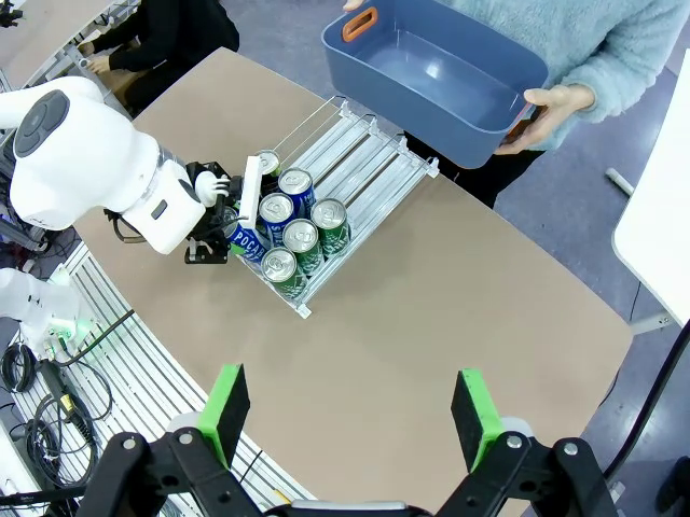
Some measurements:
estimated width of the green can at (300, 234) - 4.4cm
